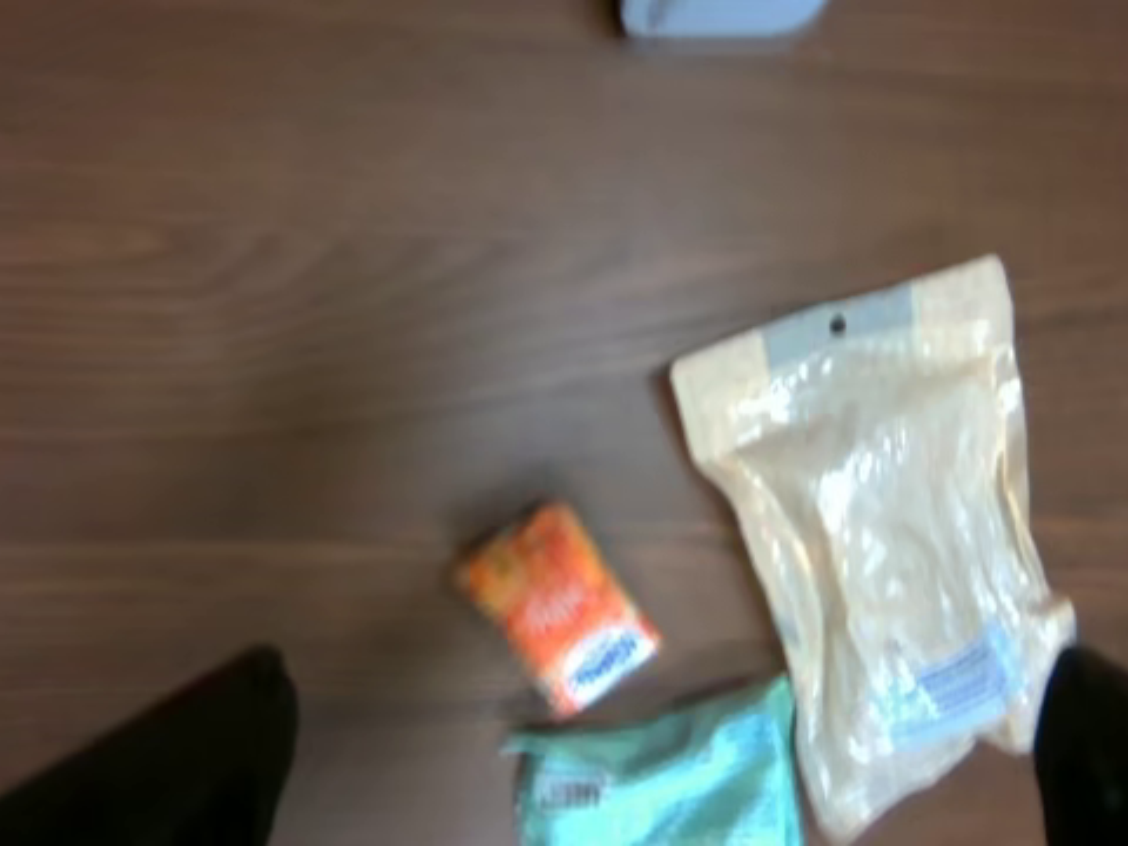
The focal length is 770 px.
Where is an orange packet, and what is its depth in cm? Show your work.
Pixel: (539, 583)
Edge pixels: (504, 531), (616, 682)
Apparent size = √((616 − 504)² + (682 − 531)²) = 188 px
True size ≈ 7.4 cm
Distance from the camera = focal length × true size / apparent size = 770 × 7.4 / 188 = 30.3 cm
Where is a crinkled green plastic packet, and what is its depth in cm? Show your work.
Pixel: (675, 779)
Edge pixels: (519, 776), (789, 761)
Apparent size = √((789 − 519)² + (776 − 761)²) = 270 px
True size ≈ 11.1 cm
Distance from the camera = focal length × true size / apparent size = 770 × 11.1 / 270 = 31.7 cm
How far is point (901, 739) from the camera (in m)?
0.331
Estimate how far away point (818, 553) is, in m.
0.324
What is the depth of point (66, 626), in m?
0.286
